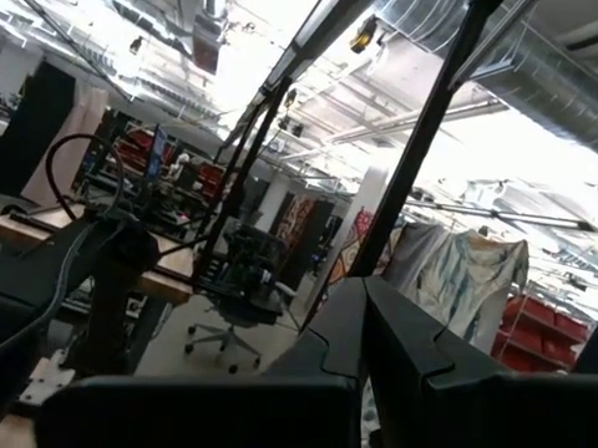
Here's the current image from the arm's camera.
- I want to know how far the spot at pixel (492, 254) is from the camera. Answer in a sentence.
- It's 248 cm away.
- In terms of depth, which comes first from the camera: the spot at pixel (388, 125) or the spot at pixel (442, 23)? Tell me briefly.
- The spot at pixel (442, 23), by the look of it.
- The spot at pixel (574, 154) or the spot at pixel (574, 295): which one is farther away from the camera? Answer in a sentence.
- The spot at pixel (574, 295) is the farther one.
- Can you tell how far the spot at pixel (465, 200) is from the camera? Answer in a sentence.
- Its depth is about 429 cm.
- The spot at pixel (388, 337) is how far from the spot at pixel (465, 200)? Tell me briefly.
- Best guess: 459 cm.
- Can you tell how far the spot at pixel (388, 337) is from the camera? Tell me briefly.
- Maybe 8 cm.
